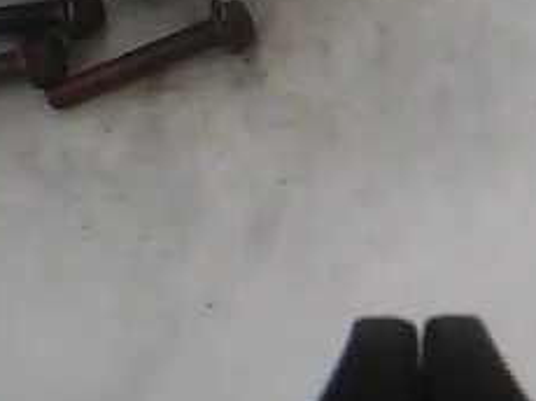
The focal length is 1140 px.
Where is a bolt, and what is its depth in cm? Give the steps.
Location: (227, 29)
Edges: (62, 81), (250, 19)
Span in the image = √((250 − 62)² + (81 − 19)²) = 198 px
Physical span ≈ 6.9 cm
Depth = focal length × physical span ÷ span in the image = 1140 × 6.9 ÷ 198 = 39.7 cm
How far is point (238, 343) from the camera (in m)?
0.363
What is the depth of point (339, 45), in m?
0.391
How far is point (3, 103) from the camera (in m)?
0.400
